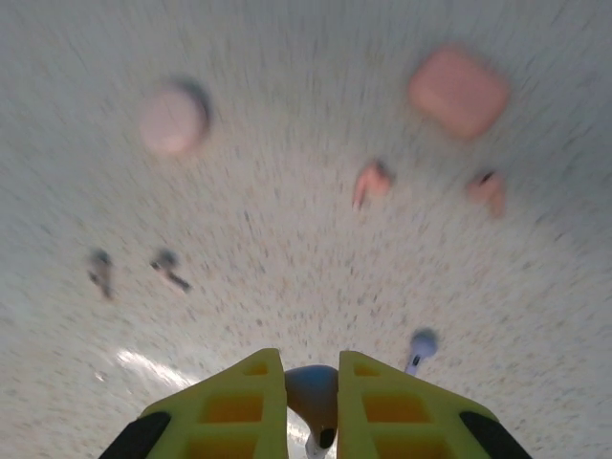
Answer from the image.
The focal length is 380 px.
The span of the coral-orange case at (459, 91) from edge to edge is 5.8cm.
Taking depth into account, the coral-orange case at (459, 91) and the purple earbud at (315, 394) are 21.5cm apart.
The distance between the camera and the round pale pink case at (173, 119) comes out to 25.2cm.
